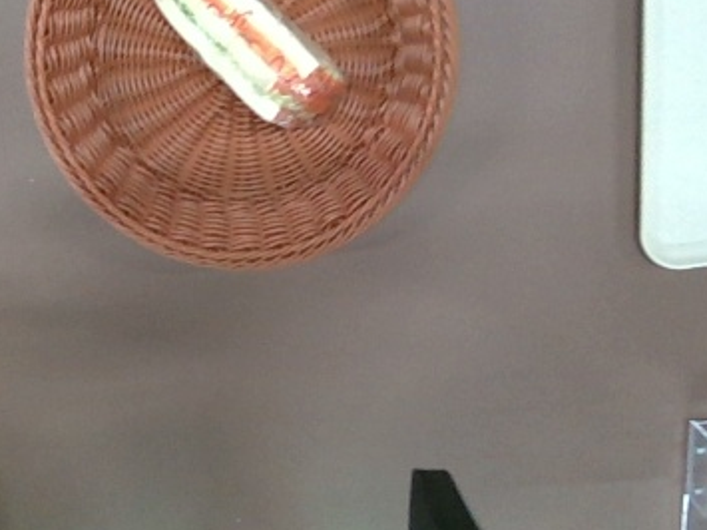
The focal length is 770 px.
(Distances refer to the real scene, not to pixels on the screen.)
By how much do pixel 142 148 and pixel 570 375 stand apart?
1.326 ft

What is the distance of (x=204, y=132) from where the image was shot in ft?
1.86

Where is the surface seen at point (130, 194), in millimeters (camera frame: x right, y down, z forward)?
(-165, -52, 555)

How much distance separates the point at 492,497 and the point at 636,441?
0.13 meters

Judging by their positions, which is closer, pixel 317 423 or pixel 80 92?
pixel 80 92

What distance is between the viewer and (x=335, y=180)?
1.918 feet

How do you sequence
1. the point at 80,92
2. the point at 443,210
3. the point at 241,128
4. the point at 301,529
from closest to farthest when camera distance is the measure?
the point at 80,92 → the point at 241,128 → the point at 443,210 → the point at 301,529

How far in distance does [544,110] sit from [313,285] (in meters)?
0.22

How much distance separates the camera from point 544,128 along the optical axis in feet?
2.00

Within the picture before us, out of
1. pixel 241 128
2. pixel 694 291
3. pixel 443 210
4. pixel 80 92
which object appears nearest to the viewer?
pixel 80 92

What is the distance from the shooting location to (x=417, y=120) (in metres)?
0.55

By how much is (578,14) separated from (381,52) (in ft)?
0.49

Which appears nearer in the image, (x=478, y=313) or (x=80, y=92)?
(x=80, y=92)

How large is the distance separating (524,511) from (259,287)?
0.32 m

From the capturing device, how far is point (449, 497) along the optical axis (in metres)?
0.14

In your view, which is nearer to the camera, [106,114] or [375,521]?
[106,114]

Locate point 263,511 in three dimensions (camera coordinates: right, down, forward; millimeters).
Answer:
(-83, 223, 706)

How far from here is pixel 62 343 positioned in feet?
2.06

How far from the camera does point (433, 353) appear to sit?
0.67 m

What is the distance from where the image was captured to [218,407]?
665 millimetres

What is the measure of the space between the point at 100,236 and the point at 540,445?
1.380 feet

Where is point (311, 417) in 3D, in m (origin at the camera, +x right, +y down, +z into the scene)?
(-0.038, 0.132, 0.677)

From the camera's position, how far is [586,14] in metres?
0.58
